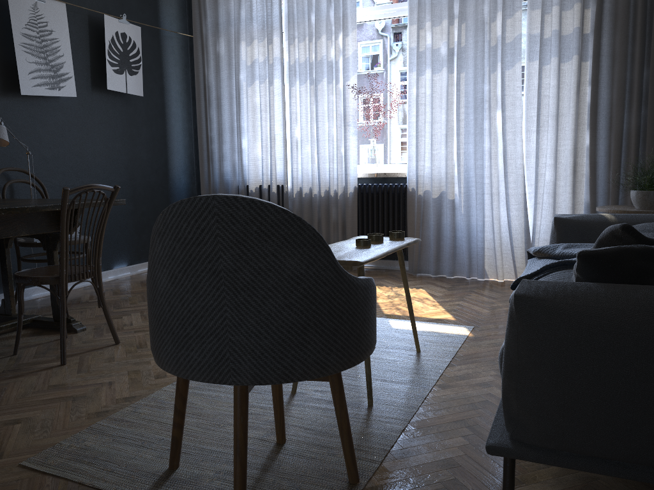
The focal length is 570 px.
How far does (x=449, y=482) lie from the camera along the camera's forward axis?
1562 mm

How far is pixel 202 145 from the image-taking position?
538 centimetres

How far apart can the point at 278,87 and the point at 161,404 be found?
3.54 metres

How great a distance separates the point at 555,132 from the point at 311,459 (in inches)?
130

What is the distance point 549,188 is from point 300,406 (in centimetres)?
293

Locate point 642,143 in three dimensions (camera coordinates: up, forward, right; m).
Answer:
(0.76, 3.91, 2.18)

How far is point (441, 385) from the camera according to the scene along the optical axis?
2262 millimetres

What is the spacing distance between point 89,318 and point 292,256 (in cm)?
255

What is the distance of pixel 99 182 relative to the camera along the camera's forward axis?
4550 millimetres

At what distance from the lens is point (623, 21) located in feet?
12.5

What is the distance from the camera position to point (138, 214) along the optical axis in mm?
4966

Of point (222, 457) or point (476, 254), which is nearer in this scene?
point (222, 457)

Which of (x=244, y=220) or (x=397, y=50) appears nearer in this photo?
(x=244, y=220)

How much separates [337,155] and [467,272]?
1.44m

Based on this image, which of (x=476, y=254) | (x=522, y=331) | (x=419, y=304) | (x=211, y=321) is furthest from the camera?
(x=476, y=254)

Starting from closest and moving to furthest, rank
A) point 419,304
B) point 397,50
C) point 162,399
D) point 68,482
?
point 68,482 < point 162,399 < point 419,304 < point 397,50

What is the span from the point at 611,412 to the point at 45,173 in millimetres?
4031

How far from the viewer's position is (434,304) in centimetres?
364

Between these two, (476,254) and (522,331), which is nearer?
(522,331)

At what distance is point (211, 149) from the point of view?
5.38m

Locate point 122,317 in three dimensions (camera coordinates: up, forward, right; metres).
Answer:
(-0.39, 3.44, -1.24)

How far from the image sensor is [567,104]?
403 cm

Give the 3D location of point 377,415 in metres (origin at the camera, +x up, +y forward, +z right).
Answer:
(-0.57, 1.99, 0.18)
